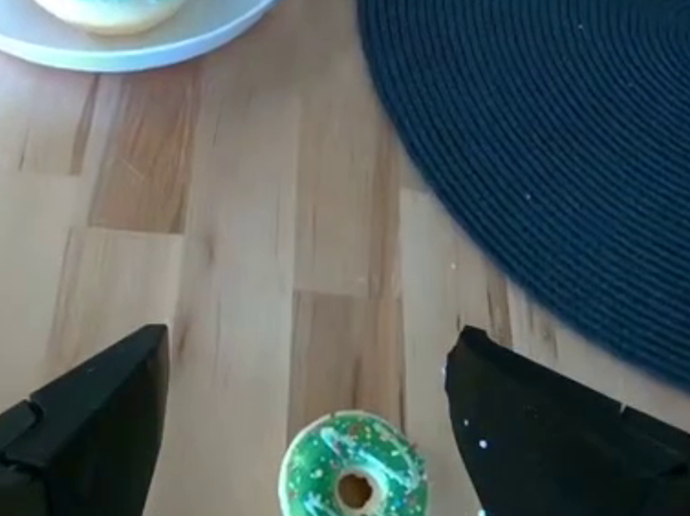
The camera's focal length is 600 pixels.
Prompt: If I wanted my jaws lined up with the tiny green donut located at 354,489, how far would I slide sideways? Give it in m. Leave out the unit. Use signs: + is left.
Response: -0.020

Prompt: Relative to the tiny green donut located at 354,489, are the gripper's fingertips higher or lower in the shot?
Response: higher

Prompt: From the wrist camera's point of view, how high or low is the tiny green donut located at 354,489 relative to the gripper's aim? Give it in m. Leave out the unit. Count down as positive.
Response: +0.085

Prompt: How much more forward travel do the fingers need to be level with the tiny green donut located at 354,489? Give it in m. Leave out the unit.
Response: 0.063

